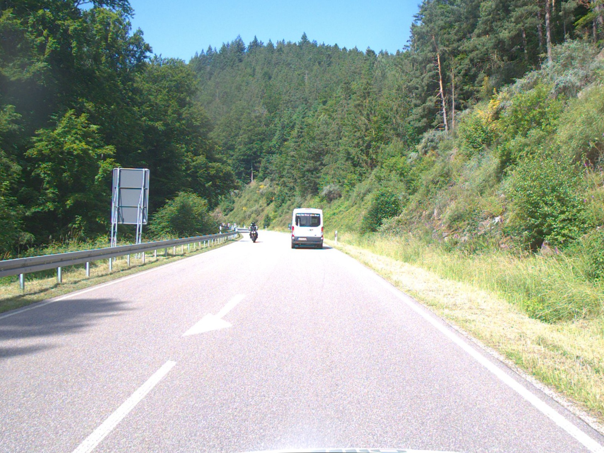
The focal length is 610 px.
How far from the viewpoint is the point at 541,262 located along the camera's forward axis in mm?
15404

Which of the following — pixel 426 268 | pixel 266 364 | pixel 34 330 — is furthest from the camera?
pixel 426 268

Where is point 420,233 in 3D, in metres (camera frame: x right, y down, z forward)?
(7.09, 0.43, 36.17)

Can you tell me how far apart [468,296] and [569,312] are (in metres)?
2.16

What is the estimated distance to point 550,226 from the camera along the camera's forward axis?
667 inches

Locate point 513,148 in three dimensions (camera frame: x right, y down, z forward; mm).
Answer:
(10001, -3533, 28491)

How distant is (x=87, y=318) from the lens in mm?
10158

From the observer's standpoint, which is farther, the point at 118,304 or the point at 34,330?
the point at 118,304

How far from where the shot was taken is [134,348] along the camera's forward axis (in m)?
7.73

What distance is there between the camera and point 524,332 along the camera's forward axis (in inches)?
340

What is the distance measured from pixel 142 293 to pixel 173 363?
7.06 metres

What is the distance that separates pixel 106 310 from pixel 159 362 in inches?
178

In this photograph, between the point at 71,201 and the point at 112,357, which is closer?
the point at 112,357

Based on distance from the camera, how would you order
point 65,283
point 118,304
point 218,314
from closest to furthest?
point 218,314, point 118,304, point 65,283

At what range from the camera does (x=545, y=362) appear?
21.8 ft

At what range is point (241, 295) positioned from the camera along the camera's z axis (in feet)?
43.2

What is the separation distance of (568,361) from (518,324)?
257cm

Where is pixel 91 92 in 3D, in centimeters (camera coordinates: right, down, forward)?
(-1466, -889, 4302)

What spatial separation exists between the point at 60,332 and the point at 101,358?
212cm

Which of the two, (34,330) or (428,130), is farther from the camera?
(428,130)

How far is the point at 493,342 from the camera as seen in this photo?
8.10 metres

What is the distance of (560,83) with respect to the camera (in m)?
34.6

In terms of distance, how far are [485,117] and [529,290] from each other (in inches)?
1130
